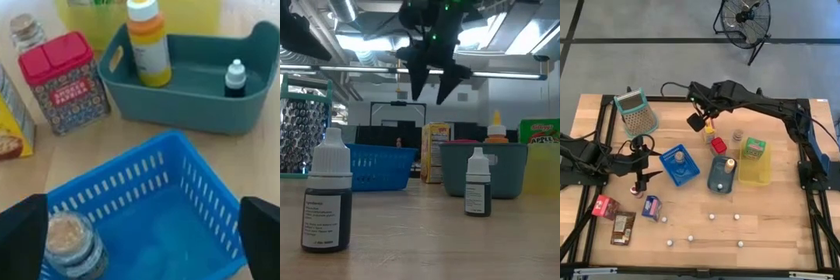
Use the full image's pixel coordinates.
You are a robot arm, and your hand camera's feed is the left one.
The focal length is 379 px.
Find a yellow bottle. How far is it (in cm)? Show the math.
Location: (147, 39)
Opposite edges: (128, 32), (165, 26)
Size in pixels = √((165 − 128)² + (32 − 26)²) = 37 px
Real size ≈ 3.5 cm
Depth = focal length × real size / size in pixels = 379 × 3.5 / 37 = 35.9 cm
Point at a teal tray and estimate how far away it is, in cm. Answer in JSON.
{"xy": [197, 77], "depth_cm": 39.5}
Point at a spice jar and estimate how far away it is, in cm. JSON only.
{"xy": [71, 246], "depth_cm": 25.2}
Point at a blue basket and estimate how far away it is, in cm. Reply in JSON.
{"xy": [139, 225], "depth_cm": 30.9}
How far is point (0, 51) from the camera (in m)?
0.512
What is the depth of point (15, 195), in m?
0.360
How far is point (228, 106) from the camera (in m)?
0.301
